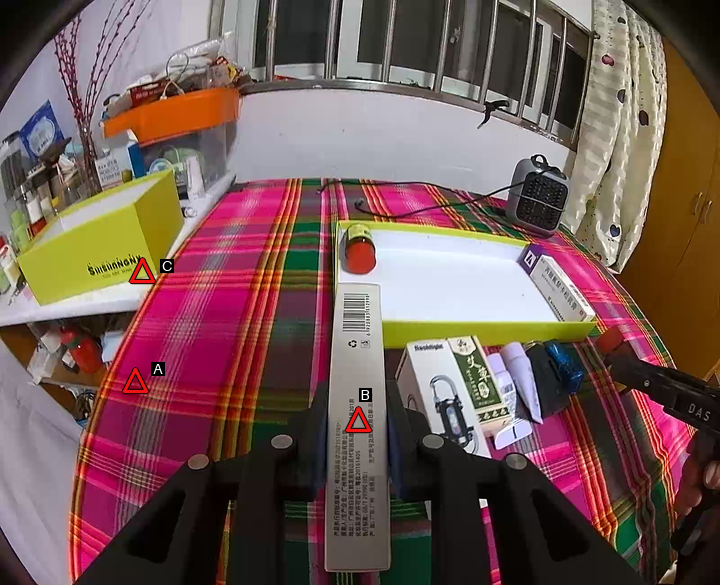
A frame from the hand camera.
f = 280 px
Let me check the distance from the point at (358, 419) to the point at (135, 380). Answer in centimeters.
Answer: 20.1cm
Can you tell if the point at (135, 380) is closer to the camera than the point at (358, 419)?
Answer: no
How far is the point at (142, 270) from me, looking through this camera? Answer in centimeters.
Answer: 25.4cm
